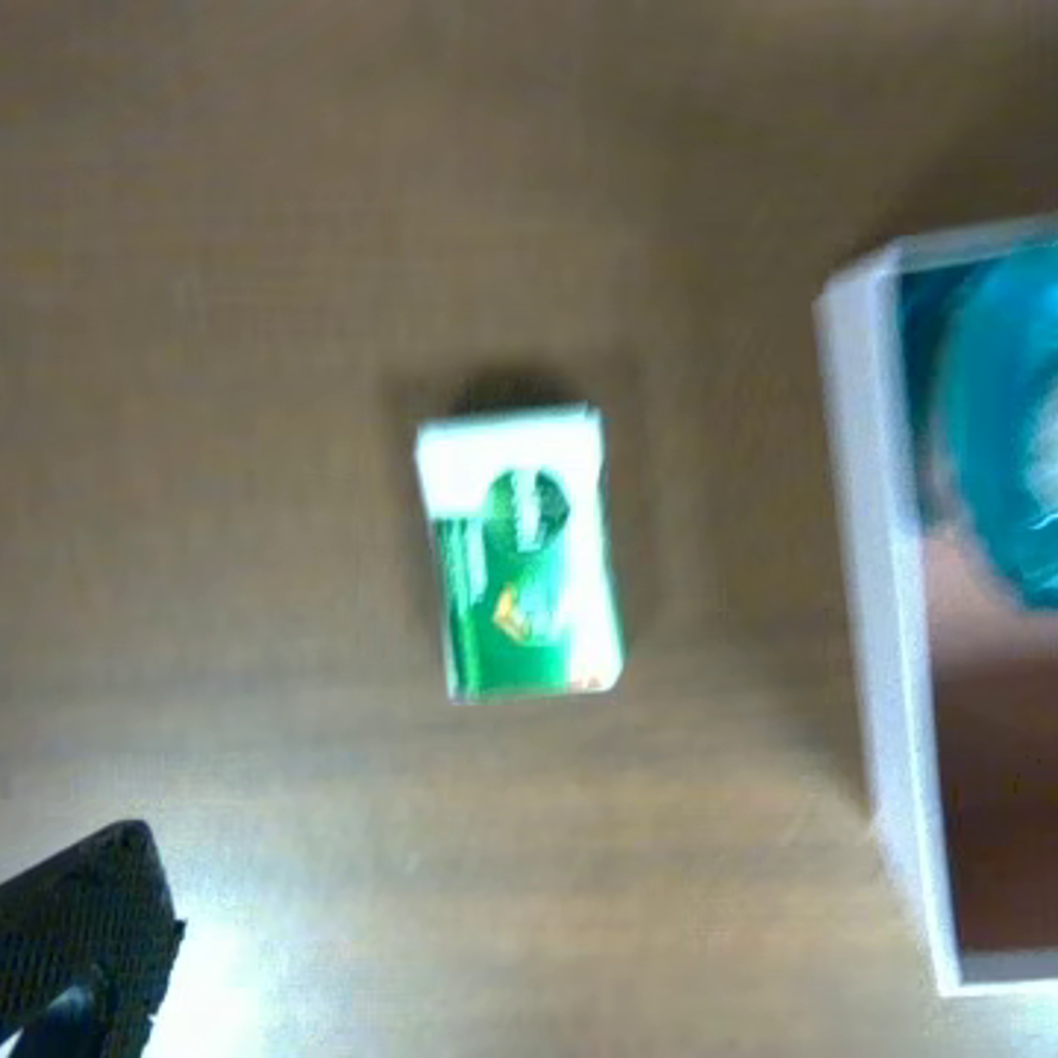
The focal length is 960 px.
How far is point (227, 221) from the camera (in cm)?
31.9
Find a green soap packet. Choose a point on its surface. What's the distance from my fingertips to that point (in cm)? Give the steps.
Where the fingertips would meet: pixel (628, 869), depth ≈ 9.5 cm
Green soap packet: pixel (506, 465), depth ≈ 29.8 cm
Forward = object depth - fingertip depth = 29.8 - 9.5 = 20.3 cm
Right of the fingertips ≈ -4.0 cm
Down from the fingertips ≈ -5.4 cm
Straight-line distance = √(forward² + right² + down²) = √(20.3² + (-4.0)² + (-5.4)²) = 21.4 cm
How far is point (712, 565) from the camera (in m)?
0.329
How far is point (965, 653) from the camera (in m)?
0.327
